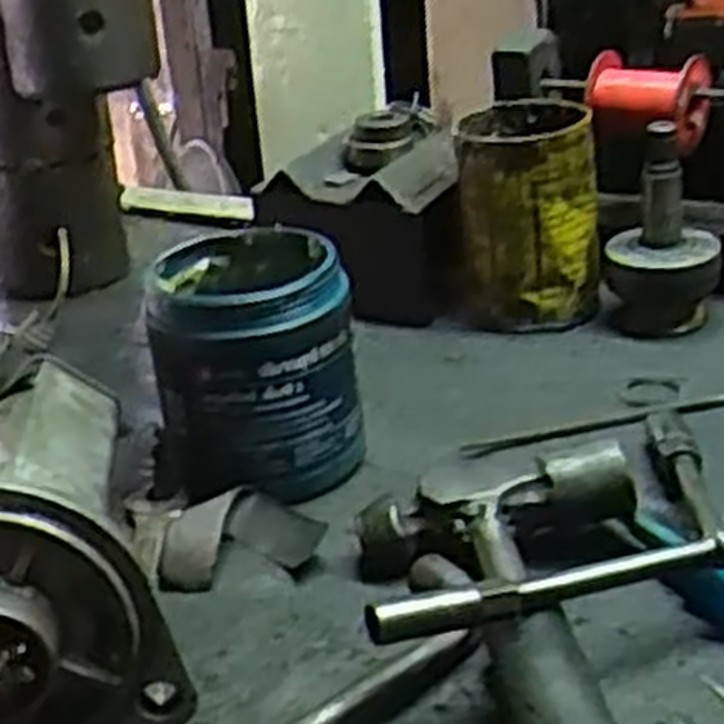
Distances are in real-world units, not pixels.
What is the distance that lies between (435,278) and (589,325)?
110 millimetres

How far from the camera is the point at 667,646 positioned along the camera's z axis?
1.394 feet

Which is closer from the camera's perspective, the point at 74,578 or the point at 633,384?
the point at 74,578

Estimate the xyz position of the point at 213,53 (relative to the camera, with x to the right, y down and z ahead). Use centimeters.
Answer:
(-27.9, -58.1, 221.1)

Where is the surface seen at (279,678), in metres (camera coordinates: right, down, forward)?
(-0.030, 0.113, 0.428)

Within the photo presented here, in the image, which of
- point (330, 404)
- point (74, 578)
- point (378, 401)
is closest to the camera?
point (74, 578)

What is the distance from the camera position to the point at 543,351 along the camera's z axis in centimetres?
65.9

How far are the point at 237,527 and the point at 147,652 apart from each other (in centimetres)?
13.7

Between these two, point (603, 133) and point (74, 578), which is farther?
point (603, 133)

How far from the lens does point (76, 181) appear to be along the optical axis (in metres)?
0.78

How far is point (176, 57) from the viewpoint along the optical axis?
2.27 m

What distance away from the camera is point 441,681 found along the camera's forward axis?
0.41 m

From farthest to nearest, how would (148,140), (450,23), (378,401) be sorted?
(450,23), (148,140), (378,401)

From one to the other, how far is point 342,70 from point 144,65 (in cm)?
35.0

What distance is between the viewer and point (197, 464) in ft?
1.73

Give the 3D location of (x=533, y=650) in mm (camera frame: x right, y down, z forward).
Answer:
(53, 90, 379)

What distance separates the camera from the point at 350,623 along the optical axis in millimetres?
448

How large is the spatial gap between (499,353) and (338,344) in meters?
0.16

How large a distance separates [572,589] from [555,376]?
0.780 ft

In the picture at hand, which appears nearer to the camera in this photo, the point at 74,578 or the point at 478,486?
the point at 74,578

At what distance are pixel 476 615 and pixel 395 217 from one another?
365mm

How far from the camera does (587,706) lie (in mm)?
353

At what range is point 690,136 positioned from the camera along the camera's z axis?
0.68 m
